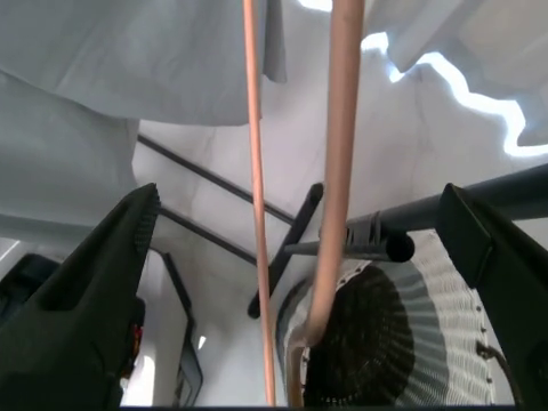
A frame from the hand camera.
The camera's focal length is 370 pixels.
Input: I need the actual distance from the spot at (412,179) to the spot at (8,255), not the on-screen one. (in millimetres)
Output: 1106 mm.
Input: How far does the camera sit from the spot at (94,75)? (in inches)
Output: 13.2 in.
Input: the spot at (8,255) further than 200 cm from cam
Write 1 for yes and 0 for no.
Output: 0
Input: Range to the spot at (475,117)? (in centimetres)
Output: 111.2 cm.
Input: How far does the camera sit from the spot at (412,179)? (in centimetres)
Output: 107.8 cm.
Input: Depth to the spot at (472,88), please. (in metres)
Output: 1.088 m.
